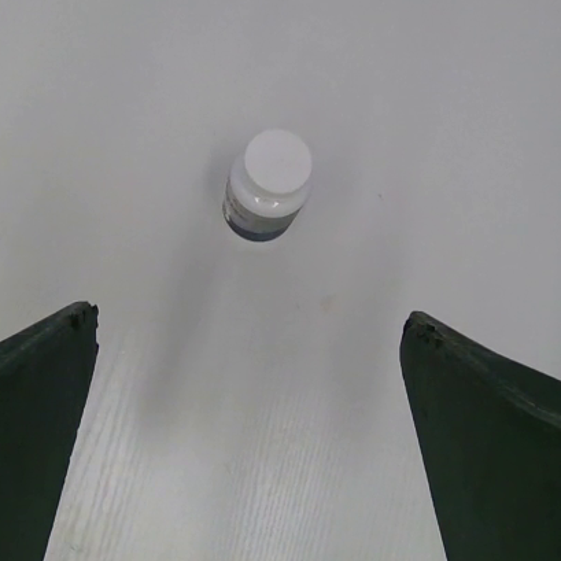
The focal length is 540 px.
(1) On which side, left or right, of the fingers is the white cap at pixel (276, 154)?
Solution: right
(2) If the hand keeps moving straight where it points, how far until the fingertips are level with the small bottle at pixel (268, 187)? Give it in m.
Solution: 0.136 m
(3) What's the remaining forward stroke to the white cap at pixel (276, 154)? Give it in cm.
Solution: 15.4 cm
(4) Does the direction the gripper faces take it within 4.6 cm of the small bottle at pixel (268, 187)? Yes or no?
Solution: no
